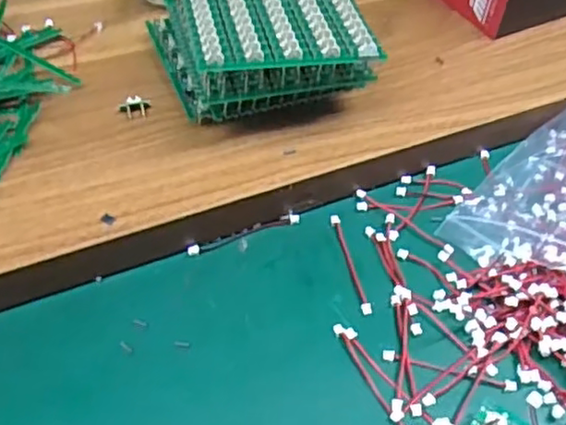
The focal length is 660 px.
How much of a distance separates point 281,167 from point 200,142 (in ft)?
0.14

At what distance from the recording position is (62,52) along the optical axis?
36.8 centimetres

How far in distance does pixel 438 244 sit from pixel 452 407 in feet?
0.28

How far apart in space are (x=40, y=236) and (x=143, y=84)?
0.11 metres

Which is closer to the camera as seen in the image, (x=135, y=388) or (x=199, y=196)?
(x=135, y=388)

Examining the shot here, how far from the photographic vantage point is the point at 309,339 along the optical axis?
294 millimetres

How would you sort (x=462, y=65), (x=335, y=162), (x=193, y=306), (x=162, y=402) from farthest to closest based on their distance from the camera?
(x=462, y=65) > (x=335, y=162) > (x=193, y=306) > (x=162, y=402)

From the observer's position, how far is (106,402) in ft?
0.88

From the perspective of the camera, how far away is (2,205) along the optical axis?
0.973ft

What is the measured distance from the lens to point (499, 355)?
0.951 feet

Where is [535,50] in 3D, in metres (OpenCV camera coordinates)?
(0.156, -0.100, 0.401)

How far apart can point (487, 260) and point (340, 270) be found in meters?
0.07

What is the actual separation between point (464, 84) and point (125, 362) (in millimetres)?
239

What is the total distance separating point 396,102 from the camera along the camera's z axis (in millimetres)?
363

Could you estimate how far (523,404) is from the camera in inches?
10.85

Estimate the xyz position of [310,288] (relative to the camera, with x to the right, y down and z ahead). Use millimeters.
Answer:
(13, 36, 312)

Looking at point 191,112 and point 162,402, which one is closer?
point 162,402

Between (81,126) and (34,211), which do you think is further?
(81,126)

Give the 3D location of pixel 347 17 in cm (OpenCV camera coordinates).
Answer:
(3.2, -9.6, 32.3)

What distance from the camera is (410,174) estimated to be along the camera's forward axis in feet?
1.17

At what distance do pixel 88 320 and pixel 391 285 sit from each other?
13.9cm

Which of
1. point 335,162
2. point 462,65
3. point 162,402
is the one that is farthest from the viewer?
point 462,65

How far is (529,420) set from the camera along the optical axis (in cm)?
27.0
